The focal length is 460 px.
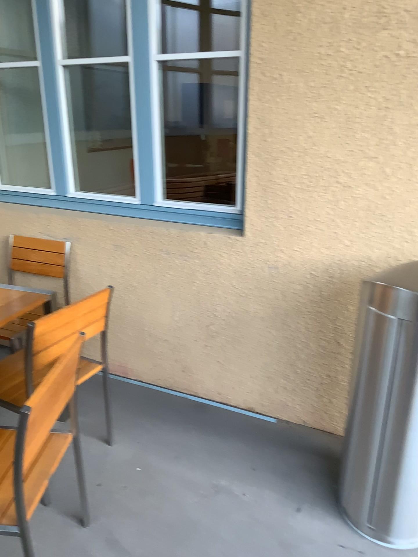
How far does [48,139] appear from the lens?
3.45 m

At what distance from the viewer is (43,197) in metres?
2.82

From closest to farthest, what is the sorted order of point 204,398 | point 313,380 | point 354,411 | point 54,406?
point 54,406, point 354,411, point 313,380, point 204,398

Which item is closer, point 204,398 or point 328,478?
point 328,478

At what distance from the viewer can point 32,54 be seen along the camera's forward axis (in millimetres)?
3422

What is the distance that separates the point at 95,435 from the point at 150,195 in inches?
51.4

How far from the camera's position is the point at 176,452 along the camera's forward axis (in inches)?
88.3

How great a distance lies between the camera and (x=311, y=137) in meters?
1.99

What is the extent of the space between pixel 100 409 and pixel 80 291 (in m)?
0.72

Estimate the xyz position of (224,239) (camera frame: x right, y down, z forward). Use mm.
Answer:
(81, -167, 2328)

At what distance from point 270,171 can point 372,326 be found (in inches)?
35.2

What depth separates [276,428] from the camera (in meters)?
2.40

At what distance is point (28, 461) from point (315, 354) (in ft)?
4.69

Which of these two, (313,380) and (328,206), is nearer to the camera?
(328,206)

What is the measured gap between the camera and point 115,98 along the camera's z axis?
14.2ft

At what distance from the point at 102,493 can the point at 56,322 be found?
804 millimetres

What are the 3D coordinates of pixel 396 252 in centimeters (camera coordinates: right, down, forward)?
(80, -9, 197)

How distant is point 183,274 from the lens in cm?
249

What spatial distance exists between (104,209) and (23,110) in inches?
52.0

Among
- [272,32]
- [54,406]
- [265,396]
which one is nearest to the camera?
[54,406]

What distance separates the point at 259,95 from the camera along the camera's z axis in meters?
2.05

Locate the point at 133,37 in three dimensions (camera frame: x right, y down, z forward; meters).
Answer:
(-0.39, -1.21, 2.37)

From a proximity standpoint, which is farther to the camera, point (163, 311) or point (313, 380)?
point (163, 311)
